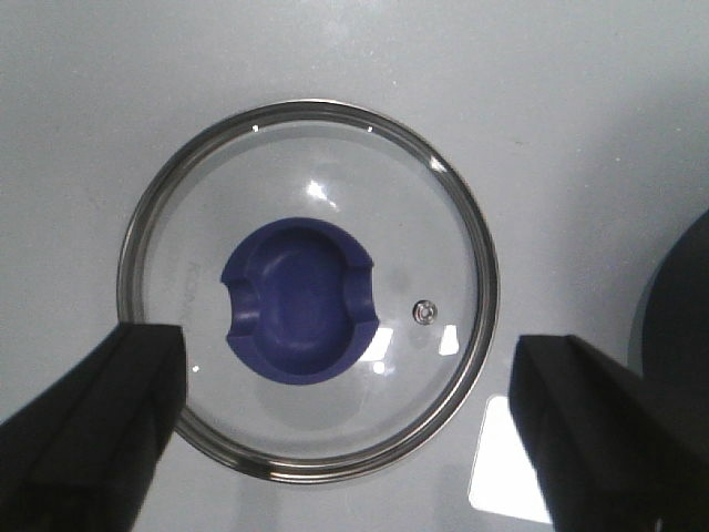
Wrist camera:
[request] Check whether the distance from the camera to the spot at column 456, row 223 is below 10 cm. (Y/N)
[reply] N
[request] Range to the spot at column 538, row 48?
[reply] The camera is 25.9 cm from the spot at column 538, row 48.
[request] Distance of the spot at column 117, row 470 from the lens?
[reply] The camera is 7.1 cm from the spot at column 117, row 470.
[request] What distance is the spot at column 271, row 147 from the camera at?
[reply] It's 25.7 cm away.
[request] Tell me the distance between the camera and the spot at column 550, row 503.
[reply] That's 8.6 cm.
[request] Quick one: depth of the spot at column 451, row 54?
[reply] Depth: 25.8 cm.
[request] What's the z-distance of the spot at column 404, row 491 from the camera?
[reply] I'd estimate 25.7 cm.
